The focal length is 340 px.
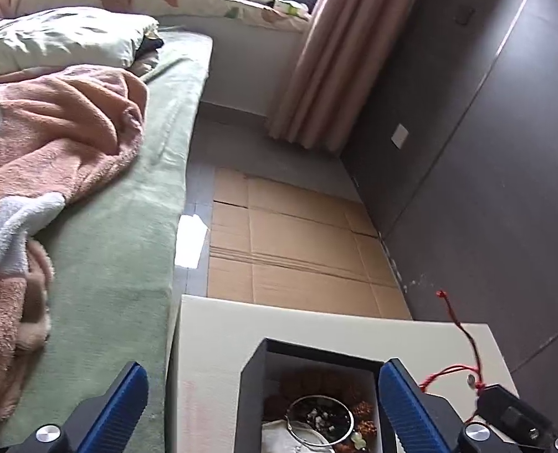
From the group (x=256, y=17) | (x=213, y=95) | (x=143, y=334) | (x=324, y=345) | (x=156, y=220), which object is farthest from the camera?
(x=213, y=95)

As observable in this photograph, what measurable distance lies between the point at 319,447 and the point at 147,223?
294mm

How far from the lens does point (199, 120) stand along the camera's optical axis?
1670 mm

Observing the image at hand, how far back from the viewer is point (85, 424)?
67 mm

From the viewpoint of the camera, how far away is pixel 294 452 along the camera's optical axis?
0.606 feet

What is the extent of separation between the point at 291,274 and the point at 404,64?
3.775ft

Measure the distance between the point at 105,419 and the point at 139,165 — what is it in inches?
16.81

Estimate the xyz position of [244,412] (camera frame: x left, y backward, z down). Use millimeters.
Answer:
(23, -213, 131)

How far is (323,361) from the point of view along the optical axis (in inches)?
9.36

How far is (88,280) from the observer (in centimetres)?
27.6

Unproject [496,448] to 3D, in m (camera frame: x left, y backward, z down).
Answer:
(-0.056, -0.058, 0.052)

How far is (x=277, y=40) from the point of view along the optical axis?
4.861 ft

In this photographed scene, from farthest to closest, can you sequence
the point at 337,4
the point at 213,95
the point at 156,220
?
the point at 213,95
the point at 337,4
the point at 156,220

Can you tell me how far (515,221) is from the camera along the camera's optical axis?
0.77 m

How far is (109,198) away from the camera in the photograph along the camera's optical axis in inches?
14.72

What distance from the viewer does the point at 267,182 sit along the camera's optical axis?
141.8 cm

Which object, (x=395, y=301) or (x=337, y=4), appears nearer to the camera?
(x=395, y=301)

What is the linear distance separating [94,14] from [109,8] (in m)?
0.78

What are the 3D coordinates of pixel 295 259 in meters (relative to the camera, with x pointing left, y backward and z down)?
(-0.054, -1.107, 0.107)

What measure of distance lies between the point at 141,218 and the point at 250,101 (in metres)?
1.46

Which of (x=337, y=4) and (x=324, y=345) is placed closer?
(x=324, y=345)

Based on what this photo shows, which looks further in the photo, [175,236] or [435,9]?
[435,9]

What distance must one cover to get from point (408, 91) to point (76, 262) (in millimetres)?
1475
